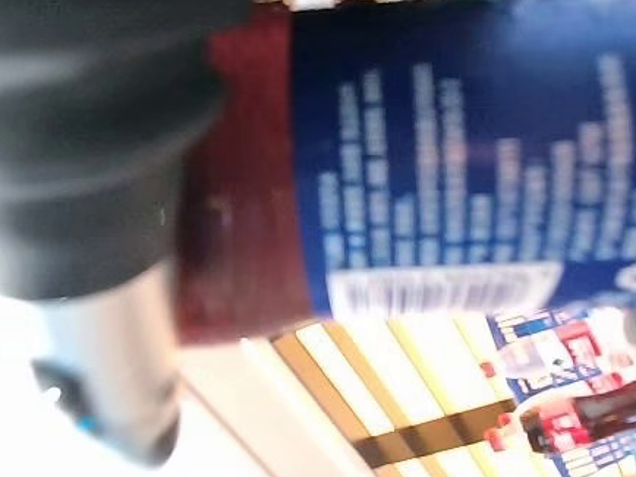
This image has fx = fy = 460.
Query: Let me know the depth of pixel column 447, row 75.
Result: Approx. 0.071 metres.
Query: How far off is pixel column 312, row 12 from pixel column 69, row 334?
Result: Approx. 0.066 metres.
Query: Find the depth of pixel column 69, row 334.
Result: Approx. 0.066 metres.
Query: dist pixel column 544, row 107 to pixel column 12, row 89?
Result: Approx. 0.068 metres.
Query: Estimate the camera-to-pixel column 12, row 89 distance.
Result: Approx. 0.046 metres.
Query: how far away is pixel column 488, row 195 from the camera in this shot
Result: Approx. 0.071 metres.
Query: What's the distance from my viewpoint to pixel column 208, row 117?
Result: Approx. 0.059 metres.
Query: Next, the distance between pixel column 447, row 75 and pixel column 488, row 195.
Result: Approx. 0.019 metres.
